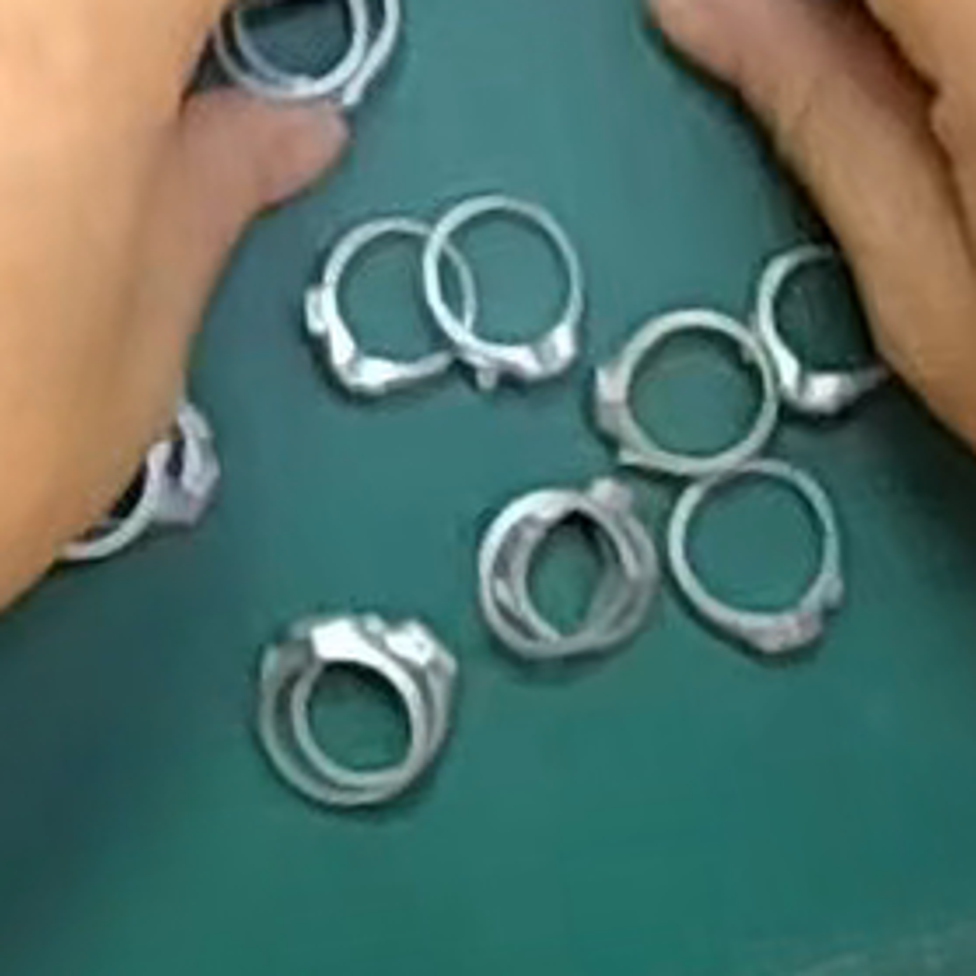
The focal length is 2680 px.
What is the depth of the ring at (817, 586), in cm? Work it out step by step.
Edge pixels: (765, 459), (767, 660)
Actual size ≈ 2.4 cm
Apparent size = sqrt((767 - 765)^2 + (660 - 459)^2) = 201 px
Distance = focal length * actual size / apparent size = 2680 * 2.4 / 201 = 32.0 cm
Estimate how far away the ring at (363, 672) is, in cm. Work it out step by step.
Edge pixels: (253, 713), (454, 713)
Actual size ≈ 2.4 cm
Apparent size = 454 - 253 = 201 px
Distance = focal length * actual size / apparent size = 2680 * 2.4 / 201 = 32.0 cm
